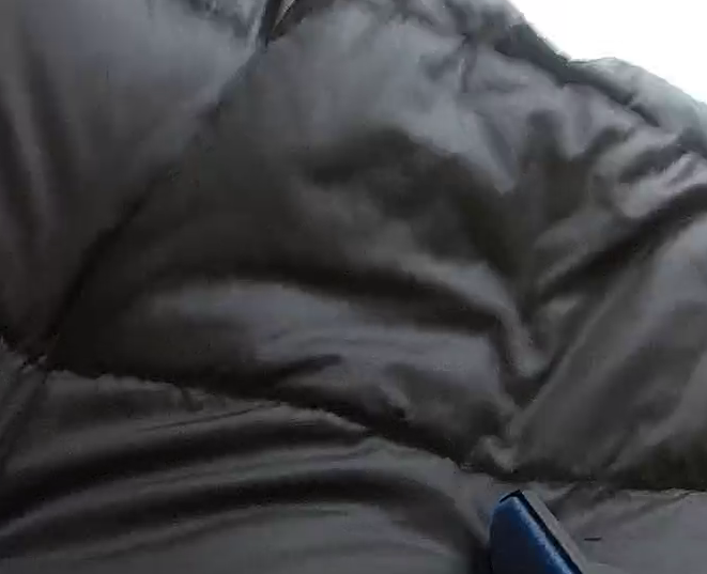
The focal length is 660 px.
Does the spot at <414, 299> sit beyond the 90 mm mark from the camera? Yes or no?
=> yes
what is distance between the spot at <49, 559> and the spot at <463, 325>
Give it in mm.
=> In the real scene, the spot at <49, 559> and the spot at <463, 325> are separated by 104 mm, point to point.
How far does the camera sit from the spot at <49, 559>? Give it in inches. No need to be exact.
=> The estimated depth of the spot at <49, 559> from the camera is 4 in.
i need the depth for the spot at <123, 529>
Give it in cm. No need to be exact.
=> The camera sees the spot at <123, 529> at a depth of 12 cm.
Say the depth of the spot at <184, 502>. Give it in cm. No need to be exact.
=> Seen from the camera, the spot at <184, 502> lies at a depth of 12 cm.
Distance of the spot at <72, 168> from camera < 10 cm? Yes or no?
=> no
